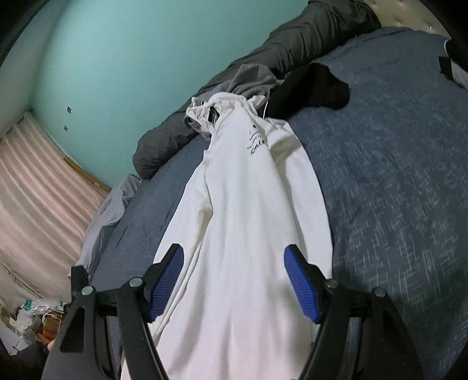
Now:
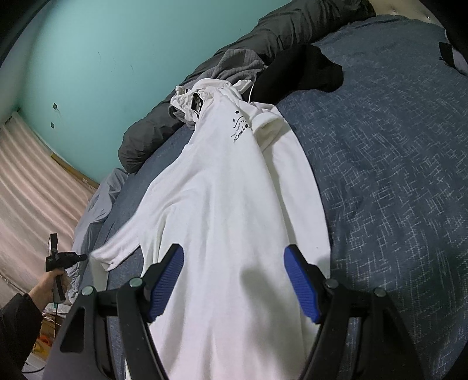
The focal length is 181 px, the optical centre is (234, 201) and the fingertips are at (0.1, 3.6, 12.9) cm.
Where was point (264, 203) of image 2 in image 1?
[278, 210]
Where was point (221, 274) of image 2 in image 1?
[239, 271]
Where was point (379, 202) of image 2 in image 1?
[374, 210]
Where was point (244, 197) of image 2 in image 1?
[260, 204]
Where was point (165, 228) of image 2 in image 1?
[187, 232]
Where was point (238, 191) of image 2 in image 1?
[254, 199]
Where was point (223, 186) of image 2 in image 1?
[240, 194]
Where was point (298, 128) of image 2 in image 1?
[308, 144]
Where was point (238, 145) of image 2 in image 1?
[254, 157]
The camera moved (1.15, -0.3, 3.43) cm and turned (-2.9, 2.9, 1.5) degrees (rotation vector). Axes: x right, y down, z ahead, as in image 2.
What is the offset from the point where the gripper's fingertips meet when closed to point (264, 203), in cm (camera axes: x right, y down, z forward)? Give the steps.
Same point in image 1: (278, 210)
Lens distortion: small
Without the rotation = (278, 210) rotated by (2.9, -2.9, -1.5) degrees = (268, 200)
Parallax in x = 268 - 264 = 4 px, too small to triangulate
Estimated depth: about 19.3 cm
Right of the camera = (x - centre x) * depth / focal length = (264 - 234) * 19.3 / 181 = 3.2 cm
Down from the camera = (y - centre y) * depth / focal length = (203 - 201) * 19.3 / 181 = 0.2 cm
From the fingertips = (right, down, depth) - fingertips = (3.2, 0.2, 19.3) - (0.1, 3.6, 12.9) = (3.1, -3.4, 6.4) cm
Is that point where the fingertips would close? no
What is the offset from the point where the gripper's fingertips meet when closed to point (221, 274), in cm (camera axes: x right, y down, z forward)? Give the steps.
Same point in image 1: (239, 271)
Lens distortion: too large to triangulate
Estimated depth: about 18.5 cm
Right of the camera: about -1.5 cm
Down from the camera: about 8.0 cm
From the fingertips = (right, down, depth) - fingertips = (-1.5, 8.0, 18.5) - (0.1, 3.6, 12.9) = (-1.6, 4.4, 5.6) cm
Is that point where the fingertips would close? no
